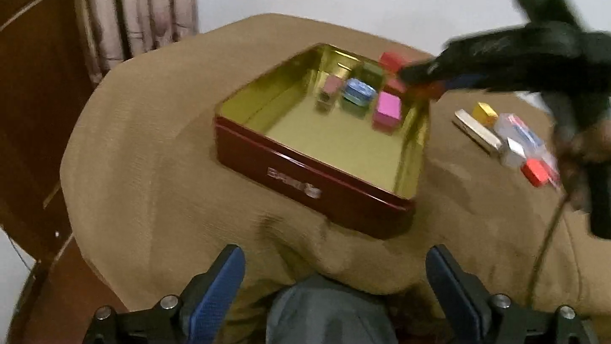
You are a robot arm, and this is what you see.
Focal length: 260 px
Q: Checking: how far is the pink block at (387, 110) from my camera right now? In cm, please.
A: It's 31.9 centimetres away.
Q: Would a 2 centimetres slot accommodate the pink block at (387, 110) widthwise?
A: No
